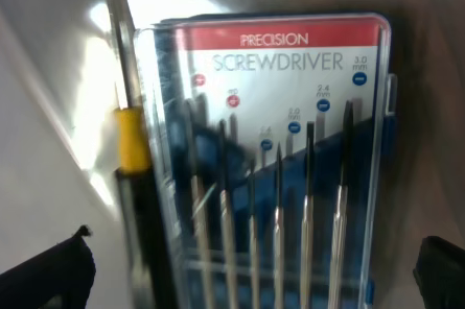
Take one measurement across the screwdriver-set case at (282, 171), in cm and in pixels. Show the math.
Actual size ≈ 7.6 cm
Edges: (156, 173), (377, 171)
Size in pixels = √((377 - 156)² + (173 - 171)²) = 221 px
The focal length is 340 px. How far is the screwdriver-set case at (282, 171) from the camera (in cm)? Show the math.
Distance from the camera = focal length × actual size / size in pixels = 340 × 7.6 / 221 = 11.7 cm
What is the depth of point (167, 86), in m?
0.113
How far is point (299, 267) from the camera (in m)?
0.125
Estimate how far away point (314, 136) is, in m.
0.108
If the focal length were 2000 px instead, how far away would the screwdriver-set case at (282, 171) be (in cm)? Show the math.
Distance from the camera = focal length × actual size / size in pixels = 2000 × 7.6 / 221 = 68.8 cm
